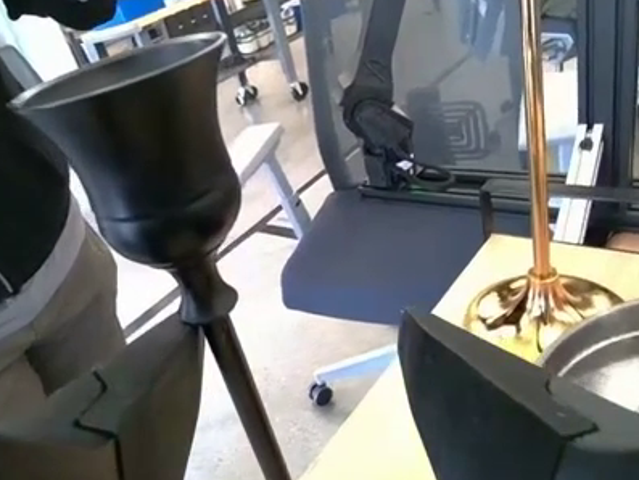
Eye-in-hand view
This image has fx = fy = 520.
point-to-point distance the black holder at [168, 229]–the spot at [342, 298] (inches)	39.0
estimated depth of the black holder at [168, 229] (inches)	3.3
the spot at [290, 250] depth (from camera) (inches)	90.0
